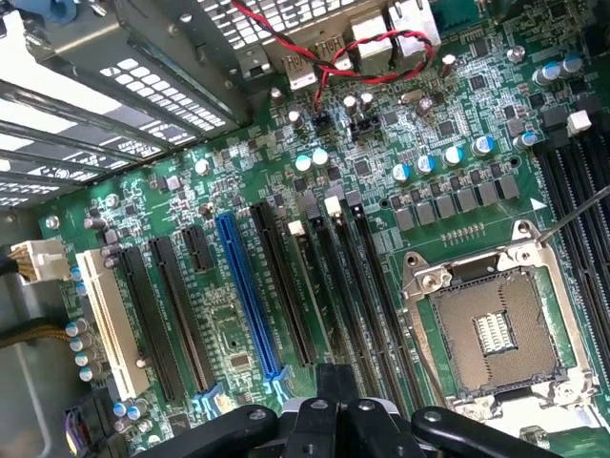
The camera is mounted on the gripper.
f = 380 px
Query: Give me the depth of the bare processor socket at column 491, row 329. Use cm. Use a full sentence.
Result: Looking through the camera, the bare processor socket at column 491, row 329 is about 19 cm away.
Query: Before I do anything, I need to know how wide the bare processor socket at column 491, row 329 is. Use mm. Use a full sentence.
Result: The bare processor socket at column 491, row 329 has a width of 50 mm.
